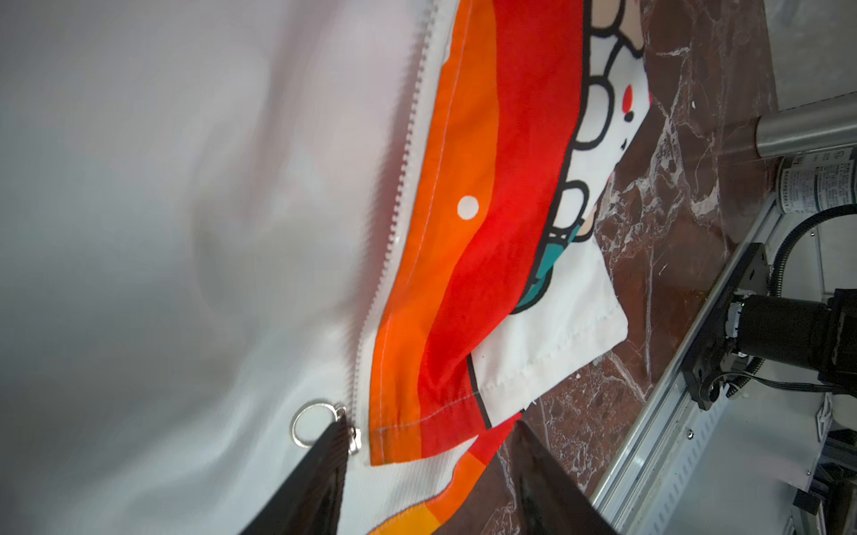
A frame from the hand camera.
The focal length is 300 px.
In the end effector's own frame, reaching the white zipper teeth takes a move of 0.006 m to the left, 0.061 m up and 0.048 m forward.
